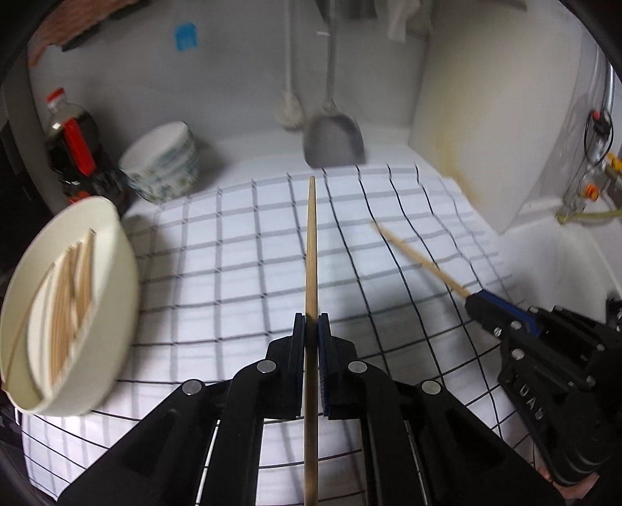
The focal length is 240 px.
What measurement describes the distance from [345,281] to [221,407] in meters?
0.181

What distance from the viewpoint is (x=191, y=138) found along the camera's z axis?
0.274 m

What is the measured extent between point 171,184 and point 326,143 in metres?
0.223

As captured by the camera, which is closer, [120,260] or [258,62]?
[120,260]

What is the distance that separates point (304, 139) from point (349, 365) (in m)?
0.324

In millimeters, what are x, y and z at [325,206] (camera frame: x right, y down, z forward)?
(18, -68, 293)

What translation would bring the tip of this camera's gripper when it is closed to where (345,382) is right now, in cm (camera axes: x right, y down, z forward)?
(1.2, 0.6, -5.8)

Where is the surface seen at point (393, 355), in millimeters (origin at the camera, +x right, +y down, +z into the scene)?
(70, 81, 184)

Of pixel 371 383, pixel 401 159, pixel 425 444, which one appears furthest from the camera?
pixel 401 159

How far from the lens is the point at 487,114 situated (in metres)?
0.225

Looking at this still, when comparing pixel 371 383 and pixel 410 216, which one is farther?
pixel 410 216

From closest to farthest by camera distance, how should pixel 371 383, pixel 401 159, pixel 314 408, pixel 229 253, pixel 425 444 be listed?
pixel 425 444
pixel 371 383
pixel 314 408
pixel 229 253
pixel 401 159

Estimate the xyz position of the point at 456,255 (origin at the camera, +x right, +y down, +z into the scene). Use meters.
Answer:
(0.172, -0.005, 0.245)

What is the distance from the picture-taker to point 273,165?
0.378 meters

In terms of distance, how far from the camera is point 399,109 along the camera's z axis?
1.237 feet

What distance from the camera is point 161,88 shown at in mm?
244

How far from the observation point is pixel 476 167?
28.6cm

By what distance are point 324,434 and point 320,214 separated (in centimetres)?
23.5

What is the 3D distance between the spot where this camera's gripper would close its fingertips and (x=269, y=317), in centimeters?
8.7

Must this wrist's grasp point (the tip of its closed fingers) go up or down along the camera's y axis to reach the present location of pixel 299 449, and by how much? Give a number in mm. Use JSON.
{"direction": "down", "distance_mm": 105}

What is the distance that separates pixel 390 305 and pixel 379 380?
0.155m

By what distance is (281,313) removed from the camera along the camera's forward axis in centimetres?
21.0

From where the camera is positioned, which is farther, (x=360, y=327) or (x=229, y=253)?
(x=229, y=253)

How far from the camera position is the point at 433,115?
332mm

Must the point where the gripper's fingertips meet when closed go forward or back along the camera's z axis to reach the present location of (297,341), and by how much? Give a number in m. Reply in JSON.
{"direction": "back", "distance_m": 0.039}

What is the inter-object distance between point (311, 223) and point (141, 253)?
23.0 cm

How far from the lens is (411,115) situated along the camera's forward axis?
38.8 centimetres
